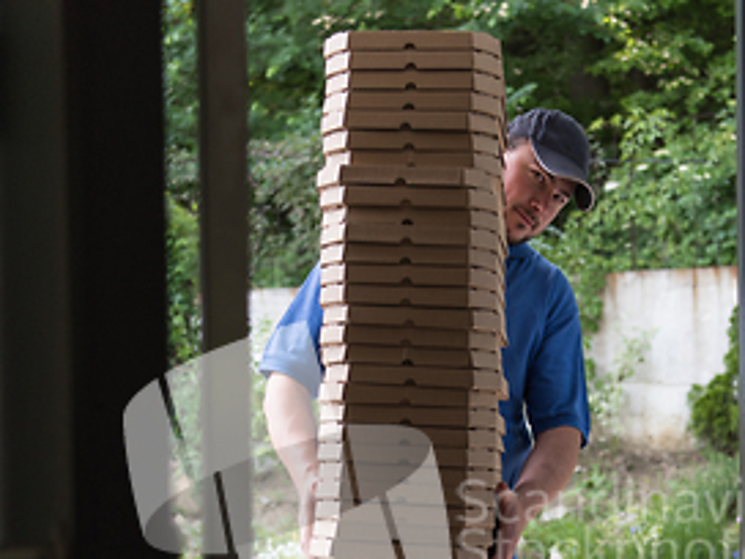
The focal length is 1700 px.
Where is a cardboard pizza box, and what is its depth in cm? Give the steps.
Pixel: (403, 174)
Endpoints: (321, 168), (502, 179)
Span in pixels = √((502 - 321)² + (179 - 168)²) = 181 px
Physical span ≈ 30.0 cm
Depth = focal length × physical span / span in pixels = 1700 × 30.0 / 181 = 281.8 cm
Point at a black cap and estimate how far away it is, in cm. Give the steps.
Pixel: (557, 149)
Endpoints: (529, 110), (592, 204)
Span in pixels = √((592 - 529)² + (204 - 110)²) = 113 px
Physical span ≈ 20.6 cm
Depth = focal length × physical span / span in pixels = 1700 × 20.6 / 113 = 309.9 cm
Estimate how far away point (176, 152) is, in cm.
208.5
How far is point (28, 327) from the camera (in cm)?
206.1
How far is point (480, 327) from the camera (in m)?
2.849
